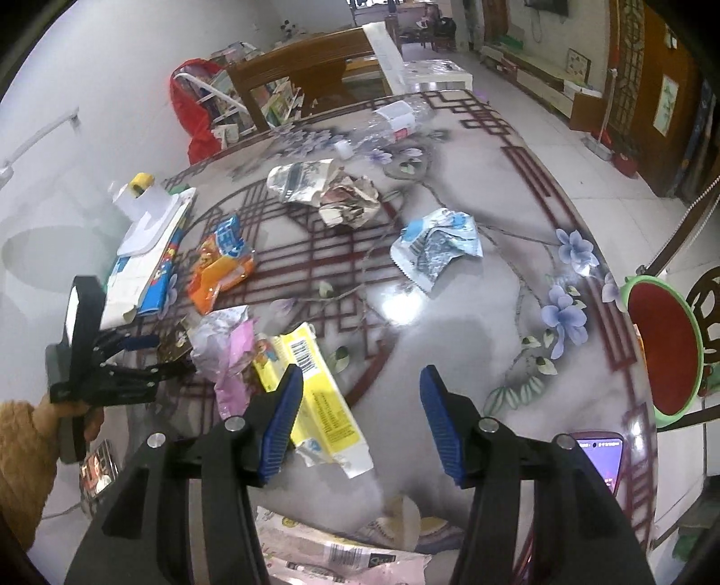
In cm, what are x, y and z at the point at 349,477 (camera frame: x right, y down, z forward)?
(-0.8, 13.2, 18.0)

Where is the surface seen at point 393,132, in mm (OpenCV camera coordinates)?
(51, -264, 366)

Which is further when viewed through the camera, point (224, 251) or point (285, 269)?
point (285, 269)

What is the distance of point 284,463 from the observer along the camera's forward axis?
0.706 ft

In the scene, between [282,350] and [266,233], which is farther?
[266,233]

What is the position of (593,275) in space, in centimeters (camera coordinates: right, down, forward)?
(25.5, -3.1, 22.1)

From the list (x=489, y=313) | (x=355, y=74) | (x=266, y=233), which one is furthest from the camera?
(x=355, y=74)

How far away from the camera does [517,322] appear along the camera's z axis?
0.225 meters

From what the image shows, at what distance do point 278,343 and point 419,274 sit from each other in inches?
5.80

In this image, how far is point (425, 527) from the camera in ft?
0.539

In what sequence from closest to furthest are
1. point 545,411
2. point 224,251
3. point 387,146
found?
point 545,411, point 224,251, point 387,146

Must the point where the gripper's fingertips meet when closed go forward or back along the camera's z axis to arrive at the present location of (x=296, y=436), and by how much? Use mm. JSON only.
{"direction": "forward", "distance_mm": 48}

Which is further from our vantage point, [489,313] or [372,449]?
[489,313]

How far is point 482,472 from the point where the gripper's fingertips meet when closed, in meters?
0.077

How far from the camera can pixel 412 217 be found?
12.21 inches

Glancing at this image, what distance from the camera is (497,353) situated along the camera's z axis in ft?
0.716

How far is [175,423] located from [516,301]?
0.400m

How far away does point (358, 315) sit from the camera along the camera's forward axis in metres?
0.269

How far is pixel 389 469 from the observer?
196 mm

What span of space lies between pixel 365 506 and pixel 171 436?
24.3 centimetres

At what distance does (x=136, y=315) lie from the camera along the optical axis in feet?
1.107

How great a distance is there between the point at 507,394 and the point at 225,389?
0.244m

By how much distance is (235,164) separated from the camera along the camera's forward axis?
19.95 inches

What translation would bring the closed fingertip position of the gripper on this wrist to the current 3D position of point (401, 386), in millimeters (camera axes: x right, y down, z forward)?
(34, 34, 98)

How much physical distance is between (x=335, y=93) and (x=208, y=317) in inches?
23.76

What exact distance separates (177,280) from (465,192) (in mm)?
439

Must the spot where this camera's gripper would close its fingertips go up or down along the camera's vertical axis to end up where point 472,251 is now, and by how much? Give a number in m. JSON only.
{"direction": "up", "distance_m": 0.086}
